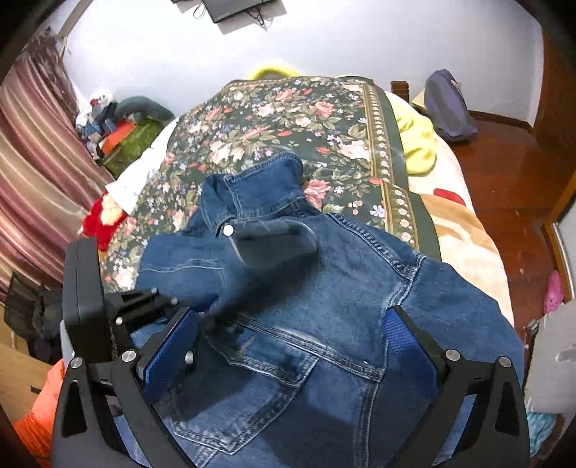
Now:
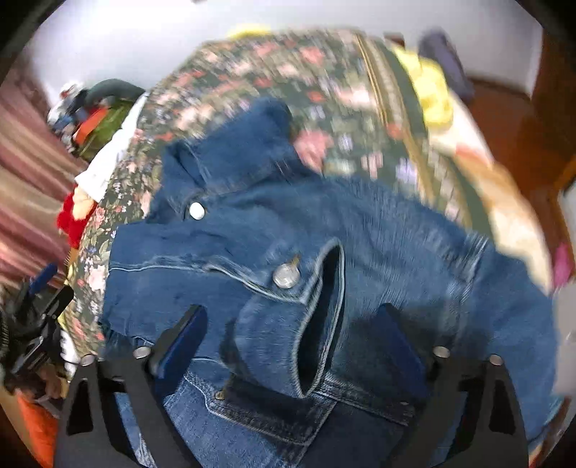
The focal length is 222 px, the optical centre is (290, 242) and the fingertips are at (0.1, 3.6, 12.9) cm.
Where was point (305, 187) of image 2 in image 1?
[308, 218]
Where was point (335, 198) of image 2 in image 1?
[327, 227]
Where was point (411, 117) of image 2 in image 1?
[395, 165]
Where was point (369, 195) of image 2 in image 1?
[349, 226]
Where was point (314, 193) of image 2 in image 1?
[313, 223]
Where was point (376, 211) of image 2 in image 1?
[352, 236]
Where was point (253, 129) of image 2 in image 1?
[276, 175]
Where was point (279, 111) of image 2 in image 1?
[294, 164]
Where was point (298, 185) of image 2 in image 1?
[303, 217]
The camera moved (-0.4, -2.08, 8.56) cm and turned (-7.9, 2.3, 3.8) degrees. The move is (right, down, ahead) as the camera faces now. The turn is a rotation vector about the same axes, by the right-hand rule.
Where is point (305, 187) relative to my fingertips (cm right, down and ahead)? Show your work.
Match in image 1: (308, 218)
Lens distortion: small
With the camera's turn undone = (308, 218) rotated by (7.9, -2.3, -3.8) degrees = (297, 186)
Disparity in x = 297 - 305 = -8 px, too small to triangulate
Depth by eye ≈ 17.0 cm
Right of the camera ≈ 1.2 cm
Down from the camera ≈ -4.4 cm
From the fingertips = (right, down, depth) - fingertips = (1.2, -4.4, 17.0) - (0.1, 3.6, 12.9) = (1.1, -8.0, 4.1) cm
Between the fingers? no
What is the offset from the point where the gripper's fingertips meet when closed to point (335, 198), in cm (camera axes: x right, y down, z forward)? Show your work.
Match in image 1: (327, 227)
Lens distortion: small
With the camera's turn undone = (327, 227) rotated by (7.9, -2.3, -3.8) degrees = (316, 194)
Disparity in x = 316 - 335 = -19 px
Pixels from centre = 316 - 290 = 26 px
Depth = (focal length * move right - pixels from centre * move ahead) / disparity = (222 * (-0.4) - 26 * 8.56) / (-19) = (-88.8 - 222.56) / (-19) = -311.36 / (-19) = 16.4 cm
Right of the camera ≈ 3.5 cm
Down from the camera ≈ -3.3 cm
From the fingertips = (right, down, depth) - fingertips = (3.5, -3.3, 16.4) - (0.1, 3.6, 12.9) = (3.4, -6.9, 3.5) cm
Between the fingers? no
